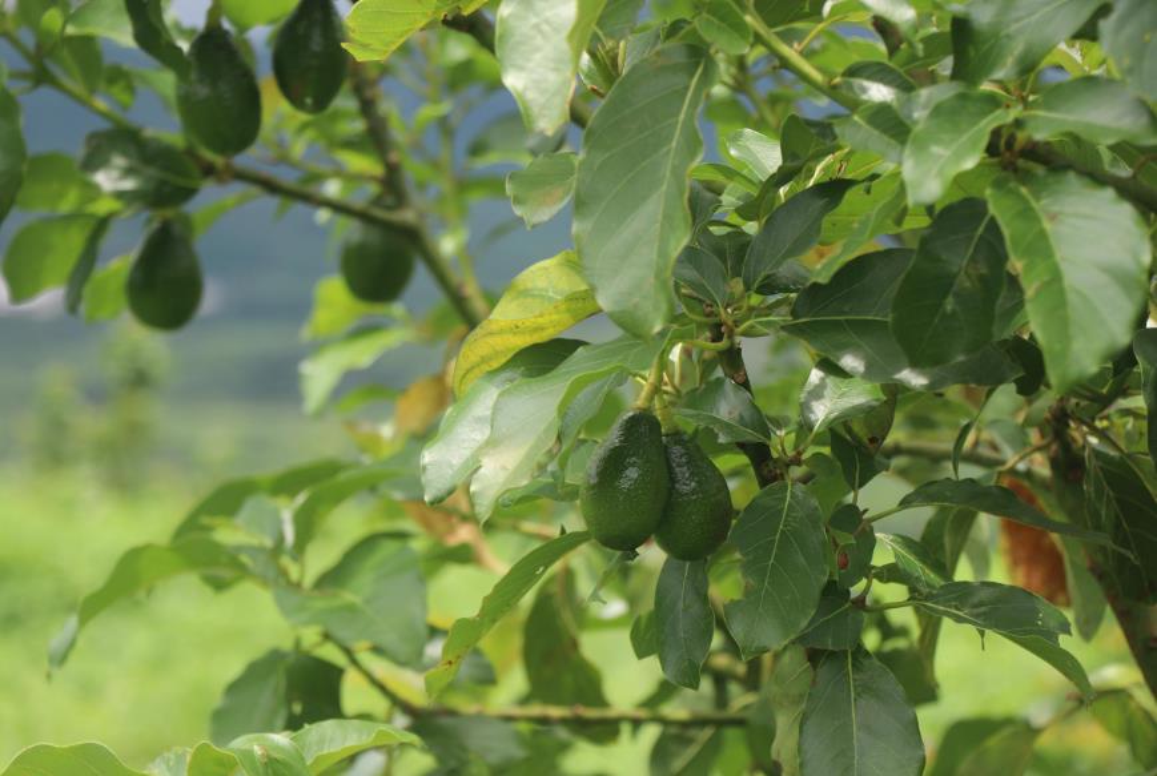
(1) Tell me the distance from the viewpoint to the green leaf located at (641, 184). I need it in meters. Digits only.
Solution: 1.28
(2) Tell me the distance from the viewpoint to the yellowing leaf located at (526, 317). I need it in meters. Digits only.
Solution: 1.49
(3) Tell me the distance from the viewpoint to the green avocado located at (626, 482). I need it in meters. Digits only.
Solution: 1.42
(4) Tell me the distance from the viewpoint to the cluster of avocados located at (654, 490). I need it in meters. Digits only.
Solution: 1.43
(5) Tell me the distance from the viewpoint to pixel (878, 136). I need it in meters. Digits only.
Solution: 1.27
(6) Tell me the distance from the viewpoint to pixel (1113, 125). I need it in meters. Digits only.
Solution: 1.20
